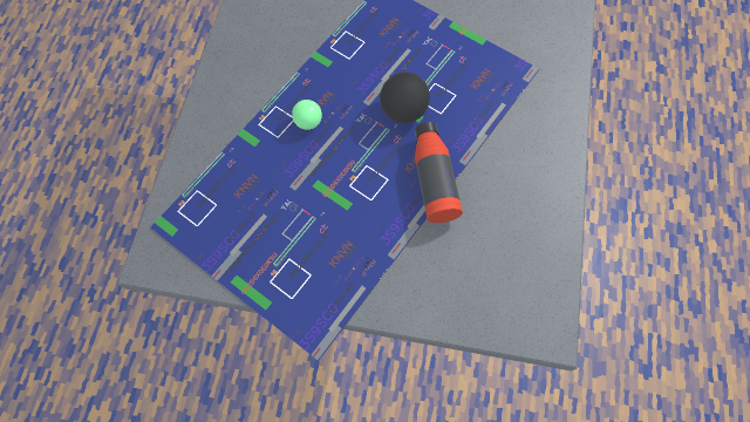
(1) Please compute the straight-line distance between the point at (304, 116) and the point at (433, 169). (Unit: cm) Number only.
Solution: 18.6
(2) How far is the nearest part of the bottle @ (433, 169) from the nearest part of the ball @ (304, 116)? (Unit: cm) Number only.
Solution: 12.8
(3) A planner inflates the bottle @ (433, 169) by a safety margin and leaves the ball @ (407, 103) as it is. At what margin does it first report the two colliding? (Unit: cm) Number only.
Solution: 1.2
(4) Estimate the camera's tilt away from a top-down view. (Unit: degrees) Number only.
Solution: 22
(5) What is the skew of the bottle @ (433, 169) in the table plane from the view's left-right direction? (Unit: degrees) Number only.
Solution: 81
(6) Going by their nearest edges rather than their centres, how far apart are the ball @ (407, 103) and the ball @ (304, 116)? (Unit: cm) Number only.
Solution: 8.1
